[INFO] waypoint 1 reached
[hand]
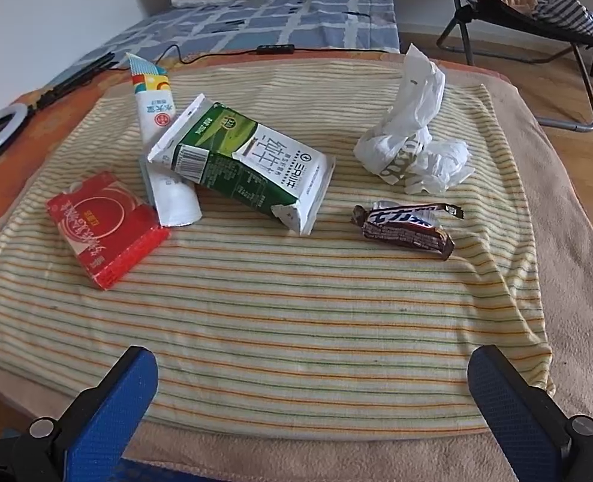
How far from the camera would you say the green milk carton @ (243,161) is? The camera is 27.6 cm from the green milk carton @ (243,161).
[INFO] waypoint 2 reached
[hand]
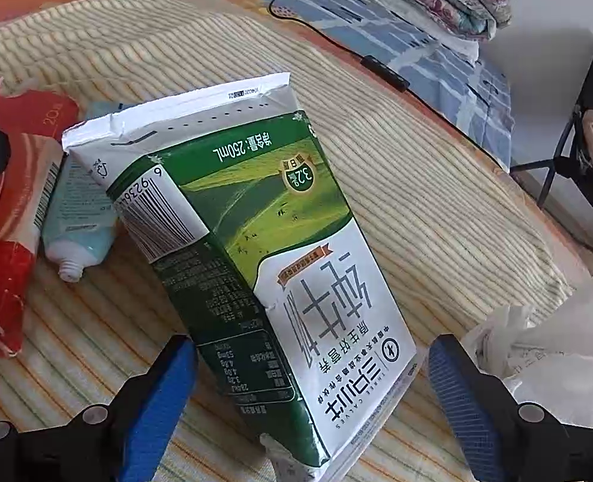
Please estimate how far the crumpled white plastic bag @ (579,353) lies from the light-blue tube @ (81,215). Looks like 22.4 cm.
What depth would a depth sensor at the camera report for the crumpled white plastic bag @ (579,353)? Depth: 12.7 cm.
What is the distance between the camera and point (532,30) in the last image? 113.7 cm or so.
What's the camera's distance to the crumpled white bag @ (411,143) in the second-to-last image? 29.4 cm from the camera.
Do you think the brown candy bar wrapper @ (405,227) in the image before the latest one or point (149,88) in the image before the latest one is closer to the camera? The brown candy bar wrapper @ (405,227) in the image before the latest one is the nearer one.
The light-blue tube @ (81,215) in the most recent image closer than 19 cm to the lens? Yes
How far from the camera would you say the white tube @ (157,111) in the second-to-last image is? Roughly 30.5 cm from the viewpoint.
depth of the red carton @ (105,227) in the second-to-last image Looks like 28.9 cm.
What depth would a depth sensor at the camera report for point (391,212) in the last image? The camera is 22.9 cm from point (391,212) in the last image.
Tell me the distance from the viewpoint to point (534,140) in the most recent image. Its depth is about 136.2 cm.
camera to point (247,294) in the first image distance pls It's 25.6 cm away.
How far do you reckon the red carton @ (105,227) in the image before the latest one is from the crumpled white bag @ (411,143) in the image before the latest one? ~27.2 cm
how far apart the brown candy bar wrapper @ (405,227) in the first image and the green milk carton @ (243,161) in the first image Somewhere around 13.1 cm.
